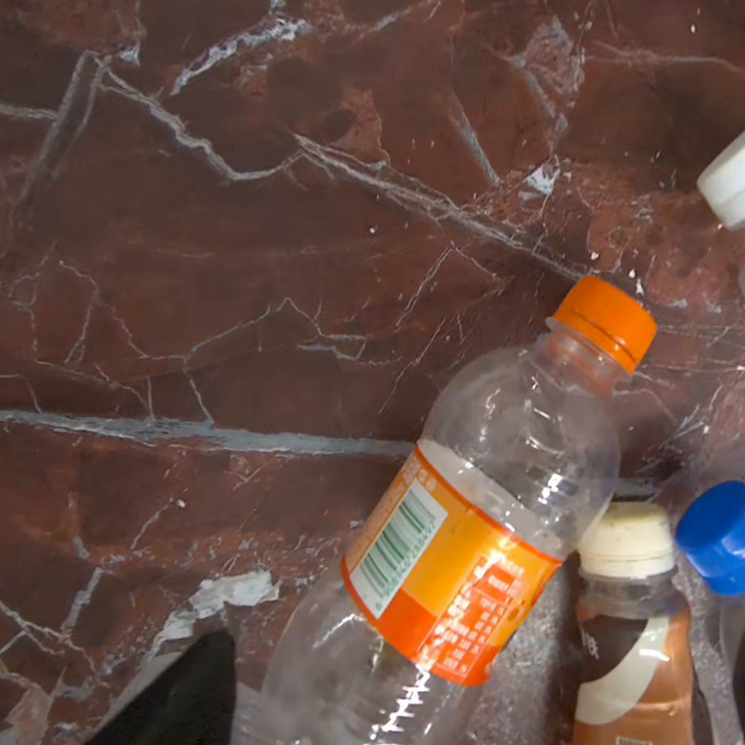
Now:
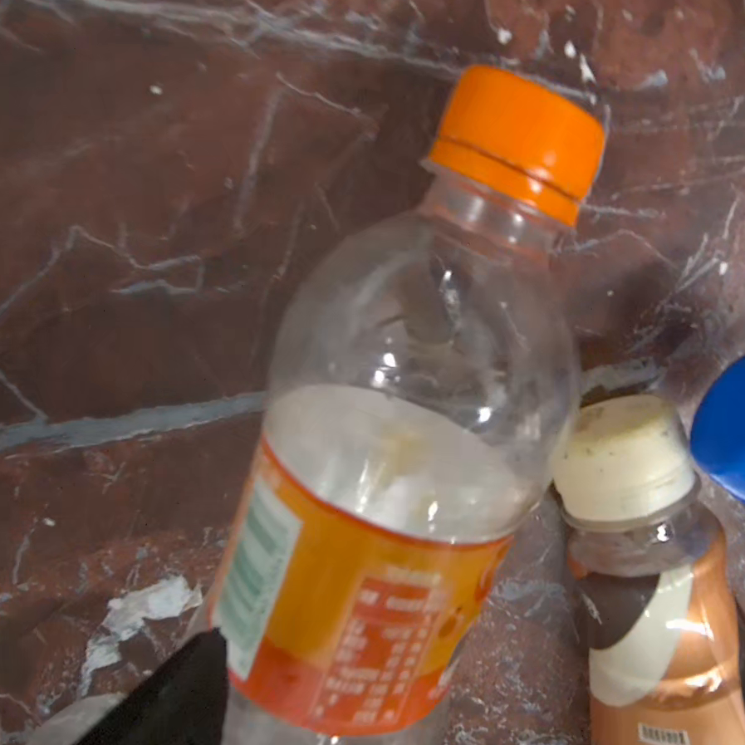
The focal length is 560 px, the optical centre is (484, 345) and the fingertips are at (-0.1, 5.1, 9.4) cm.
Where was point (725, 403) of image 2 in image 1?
[702, 510]
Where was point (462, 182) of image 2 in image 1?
[573, 337]
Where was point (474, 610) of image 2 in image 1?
[527, 612]
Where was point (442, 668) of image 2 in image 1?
[499, 648]
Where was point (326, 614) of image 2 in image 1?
[449, 577]
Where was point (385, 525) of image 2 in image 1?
[502, 524]
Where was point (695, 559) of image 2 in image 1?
[671, 616]
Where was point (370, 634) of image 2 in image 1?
[472, 600]
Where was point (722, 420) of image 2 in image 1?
[698, 520]
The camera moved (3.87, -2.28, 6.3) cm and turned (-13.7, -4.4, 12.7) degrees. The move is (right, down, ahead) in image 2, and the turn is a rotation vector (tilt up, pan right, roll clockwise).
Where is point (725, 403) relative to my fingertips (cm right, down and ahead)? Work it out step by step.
Match in image 1: (702, 510)
Lens distortion: small, but non-square pixels can throw off triangulation
Estimated depth ≈ 12.0 cm
Right of the camera = (x − centre x) × depth ÷ focal length = (725 − 484) × 12.0 ÷ 560 = 5.2 cm
Down from the camera = (y − centre y) × depth ÷ focal length = (403 − 345) × 12.0 ÷ 560 = 1.2 cm
From the fingertips = (right, down, depth) − fingertips = (5.2, 1.2, 12.0) − (-0.1, 5.1, 9.4) = (5.3, -3.9, 2.6) cm
If I closed now, would that point be between the fingertips? no
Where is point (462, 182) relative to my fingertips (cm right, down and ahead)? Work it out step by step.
Match in image 1: (573, 337)
Lens distortion: small
Without the rotation = (573, 337) rotated by (13.7, 4.4, -12.7) degrees = (602, 174)
Shift in x = 602 − 462 = 140 px
Pixels from centre = 602 − 484 = 118 px
Depth = (focal length × move right − pixels from centre × move ahead) ÷ shift = (560 × 3.87 − 118 × 6.3) ÷ 140 = (2167.2 − 743.4) ÷ 140 = 1423.8 ÷ 140 = 10.2 cm
Right of the camera ≈ -0.4 cm
Down from the camera ≈ -2.8 cm
From the fingertips = (right, down, depth) − fingertips = (-0.4, -2.8, 10.2) − (-0.1, 5.1, 9.4) = (-0.3, -7.9, 0.8) cm
If I closed now, would that point be between the fingertips? no
